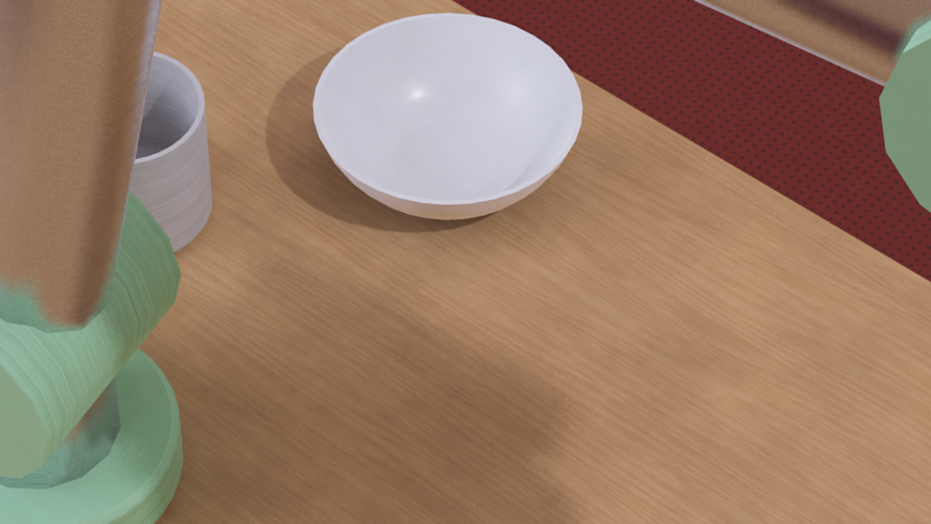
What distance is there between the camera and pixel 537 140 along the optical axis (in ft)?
5.389

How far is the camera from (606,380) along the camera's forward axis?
1545mm

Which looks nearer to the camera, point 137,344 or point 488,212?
point 137,344

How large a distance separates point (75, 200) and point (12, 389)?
0.383 ft

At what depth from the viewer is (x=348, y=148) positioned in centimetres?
163.0

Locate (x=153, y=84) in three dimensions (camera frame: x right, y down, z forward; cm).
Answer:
(-17.4, -9.9, 160.7)

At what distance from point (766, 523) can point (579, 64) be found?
133.8 cm

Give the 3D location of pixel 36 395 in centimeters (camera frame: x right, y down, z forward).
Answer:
(-19.9, 6.2, 134.4)

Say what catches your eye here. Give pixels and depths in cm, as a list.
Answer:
- bowl (447, 114): 166.9 cm

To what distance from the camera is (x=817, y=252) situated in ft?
5.275

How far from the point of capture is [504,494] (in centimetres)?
149.3

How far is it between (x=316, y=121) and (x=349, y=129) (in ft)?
0.135

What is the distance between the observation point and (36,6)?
1.166 m

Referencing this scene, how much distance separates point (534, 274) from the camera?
1.595 metres

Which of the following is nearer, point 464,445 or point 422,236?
point 464,445

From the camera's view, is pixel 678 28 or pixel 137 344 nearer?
pixel 137 344

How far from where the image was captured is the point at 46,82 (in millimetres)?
1203
